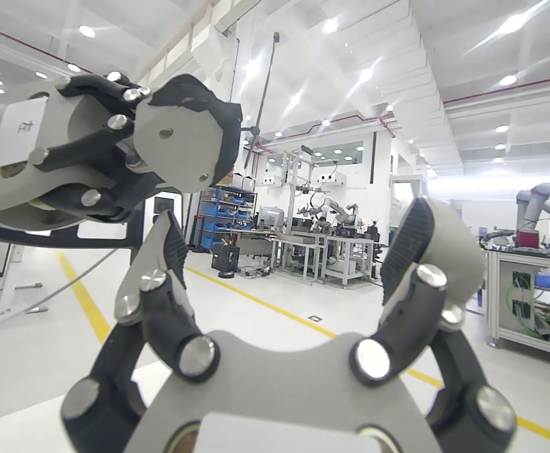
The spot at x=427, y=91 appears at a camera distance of 3.56 meters.
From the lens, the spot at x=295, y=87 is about 4.42 meters away.
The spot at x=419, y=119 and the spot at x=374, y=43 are 2.14 meters apart.
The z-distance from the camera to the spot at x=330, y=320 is 2.57 meters.
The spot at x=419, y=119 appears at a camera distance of 4.31 meters.
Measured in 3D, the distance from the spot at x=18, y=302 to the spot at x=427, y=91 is 5.87 meters.
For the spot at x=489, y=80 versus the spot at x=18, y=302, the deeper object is the spot at x=489, y=80.
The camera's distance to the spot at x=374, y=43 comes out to 2.89 meters.
